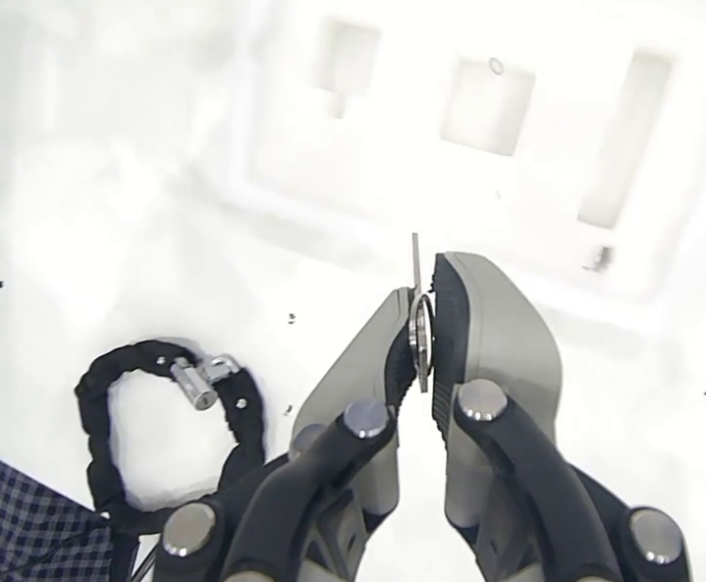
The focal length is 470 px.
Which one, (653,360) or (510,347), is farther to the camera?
(653,360)

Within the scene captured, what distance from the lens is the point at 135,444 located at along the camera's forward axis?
486 mm

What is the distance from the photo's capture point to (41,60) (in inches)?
16.66

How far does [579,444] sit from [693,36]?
0.885 ft

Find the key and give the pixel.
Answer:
(417,261)

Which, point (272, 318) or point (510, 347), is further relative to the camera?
point (272, 318)

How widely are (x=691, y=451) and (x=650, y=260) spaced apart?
0.151 metres

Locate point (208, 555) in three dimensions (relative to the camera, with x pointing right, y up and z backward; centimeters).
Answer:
(-2.2, -4.0, -7.4)

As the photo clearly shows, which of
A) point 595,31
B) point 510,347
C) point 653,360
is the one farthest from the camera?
point 653,360

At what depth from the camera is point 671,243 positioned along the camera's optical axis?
0.777 ft

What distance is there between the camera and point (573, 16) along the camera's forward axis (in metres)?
0.235

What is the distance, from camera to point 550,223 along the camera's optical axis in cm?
26.4

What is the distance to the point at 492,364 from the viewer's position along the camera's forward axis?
3.58 inches

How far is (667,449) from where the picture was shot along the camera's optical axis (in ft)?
0.958

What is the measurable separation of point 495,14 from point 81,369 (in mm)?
473

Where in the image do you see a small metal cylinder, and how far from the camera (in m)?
(197,381), 0.393 m

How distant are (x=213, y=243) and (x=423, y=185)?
0.623 ft

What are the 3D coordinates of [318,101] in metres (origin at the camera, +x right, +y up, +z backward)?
(-0.023, 0.121, -0.306)

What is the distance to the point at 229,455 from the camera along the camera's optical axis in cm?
41.9
